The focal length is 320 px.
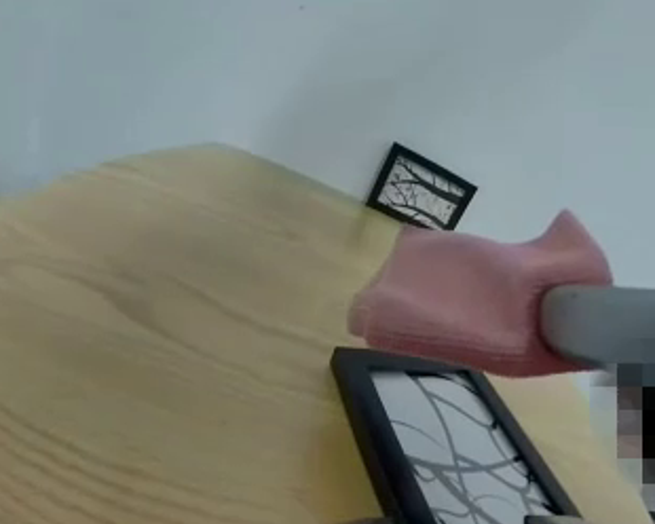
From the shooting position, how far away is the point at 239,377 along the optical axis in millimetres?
166

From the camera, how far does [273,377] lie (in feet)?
0.56

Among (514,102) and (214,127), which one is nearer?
(514,102)

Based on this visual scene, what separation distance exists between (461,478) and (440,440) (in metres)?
0.03

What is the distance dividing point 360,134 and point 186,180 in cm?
26.2

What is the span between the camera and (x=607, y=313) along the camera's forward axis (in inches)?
2.67

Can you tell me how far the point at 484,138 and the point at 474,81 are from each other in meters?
0.09

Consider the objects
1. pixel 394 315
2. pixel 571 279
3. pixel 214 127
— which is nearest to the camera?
pixel 571 279

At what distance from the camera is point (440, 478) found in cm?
12.1

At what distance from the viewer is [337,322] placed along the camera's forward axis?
23.3 centimetres

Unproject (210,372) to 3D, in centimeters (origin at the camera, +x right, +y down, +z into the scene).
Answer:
(-6.2, 5.2, 16.4)

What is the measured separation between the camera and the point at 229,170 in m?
0.46

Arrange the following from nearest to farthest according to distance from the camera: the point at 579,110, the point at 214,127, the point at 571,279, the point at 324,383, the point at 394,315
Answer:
the point at 571,279
the point at 394,315
the point at 324,383
the point at 579,110
the point at 214,127

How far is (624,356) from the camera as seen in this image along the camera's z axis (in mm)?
59

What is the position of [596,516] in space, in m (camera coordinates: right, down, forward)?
(0.165, 0.163, 0.111)

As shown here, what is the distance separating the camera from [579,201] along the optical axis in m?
0.44

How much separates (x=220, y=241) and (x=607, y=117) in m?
0.57

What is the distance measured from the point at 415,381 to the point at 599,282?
0.413 ft

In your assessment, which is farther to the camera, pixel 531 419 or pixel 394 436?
pixel 531 419

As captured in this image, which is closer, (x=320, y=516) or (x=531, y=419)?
(x=320, y=516)

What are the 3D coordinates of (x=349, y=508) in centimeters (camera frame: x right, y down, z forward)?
(0.2, 10.2, 11.2)

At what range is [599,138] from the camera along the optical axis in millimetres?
402

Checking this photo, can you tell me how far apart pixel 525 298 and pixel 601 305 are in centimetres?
3.2
